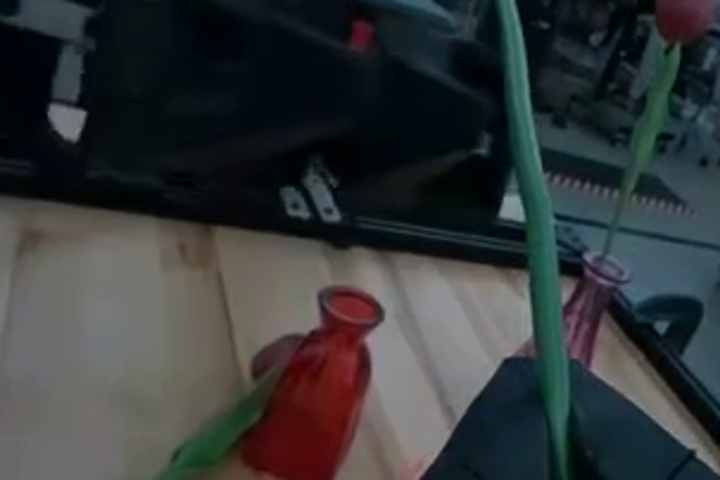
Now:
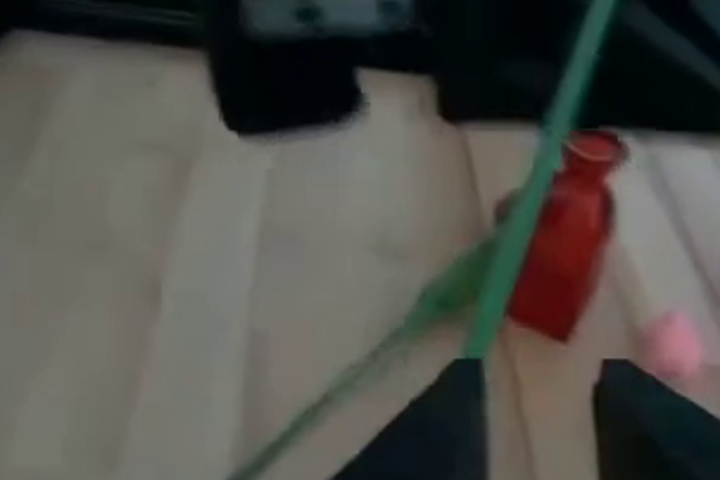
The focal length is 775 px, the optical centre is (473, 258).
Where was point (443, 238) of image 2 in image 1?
[198, 392]
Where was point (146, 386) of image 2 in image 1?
out of view
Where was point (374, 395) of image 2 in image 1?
out of view
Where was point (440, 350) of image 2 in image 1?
out of view
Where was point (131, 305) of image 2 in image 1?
out of view
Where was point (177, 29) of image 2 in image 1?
out of view
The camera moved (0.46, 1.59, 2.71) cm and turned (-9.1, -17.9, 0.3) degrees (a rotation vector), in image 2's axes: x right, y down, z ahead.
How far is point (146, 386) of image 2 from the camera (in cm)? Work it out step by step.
In image 1: out of view, so can't triangulate
Depth by eye: about 35.3 cm
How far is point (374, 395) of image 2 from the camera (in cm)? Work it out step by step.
In image 1: out of view, so can't triangulate
Depth by eye: about 37.6 cm
